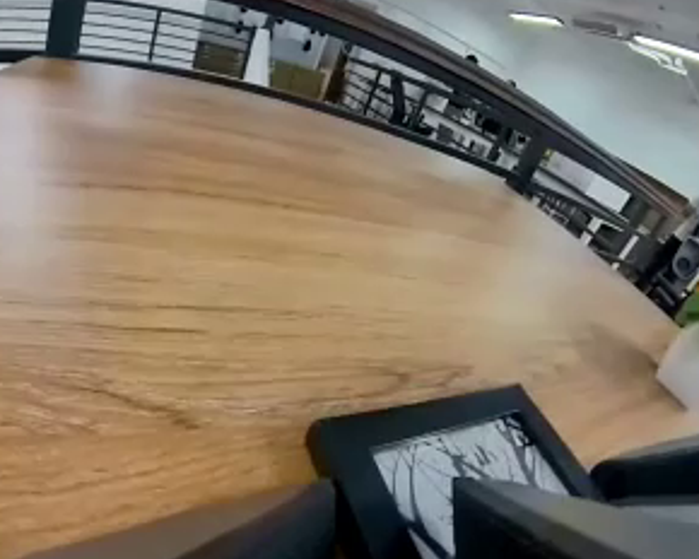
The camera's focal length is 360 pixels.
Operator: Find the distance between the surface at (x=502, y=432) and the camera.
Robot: 0.137 m.
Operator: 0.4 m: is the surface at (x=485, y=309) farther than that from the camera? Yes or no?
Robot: No.
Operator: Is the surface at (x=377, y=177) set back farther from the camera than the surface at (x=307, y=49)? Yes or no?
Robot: No.
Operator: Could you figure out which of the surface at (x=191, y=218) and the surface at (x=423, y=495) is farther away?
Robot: The surface at (x=191, y=218).
